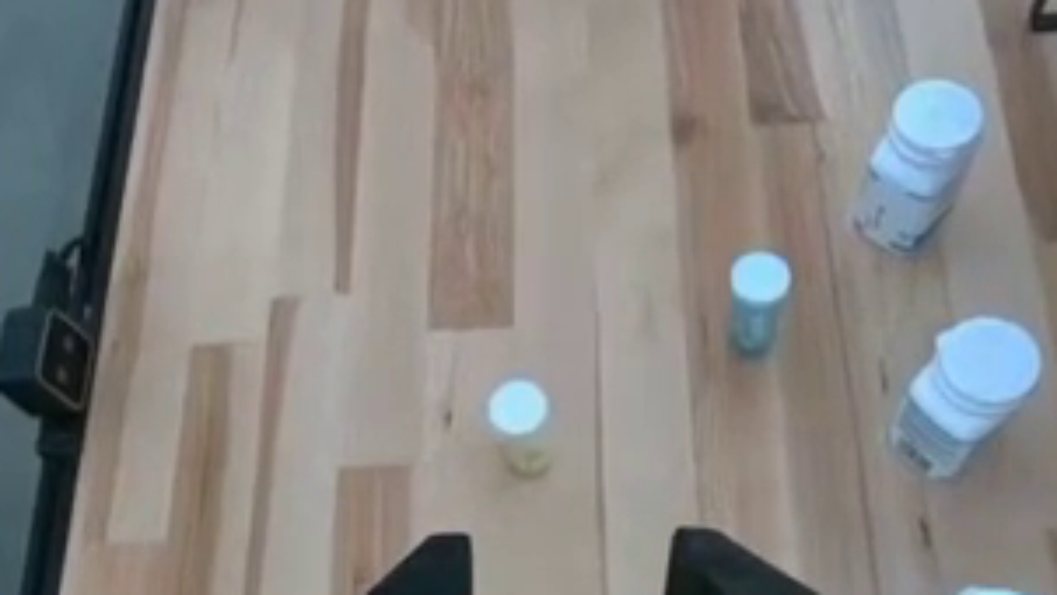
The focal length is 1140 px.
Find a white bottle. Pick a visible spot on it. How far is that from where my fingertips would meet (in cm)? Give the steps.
Where the fingertips would meet: pixel (578, 586), depth ≈ 10.9 cm
White bottle: pixel (922, 159), depth ≈ 51.7 cm
Forward = object depth - fingertip depth = 51.7 - 10.9 = 40.8 cm
Right of the fingertips ≈ 19.7 cm
Down from the fingertips ≈ -12.5 cm
Total distance = sqrt(forward^2 + right^2 + down^2) = sqrt(40.8^2 + 19.7^2 + (-12.5)^2) = 47.0 cm
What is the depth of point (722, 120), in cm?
63.3
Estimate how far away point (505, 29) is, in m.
0.686
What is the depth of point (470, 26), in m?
0.691
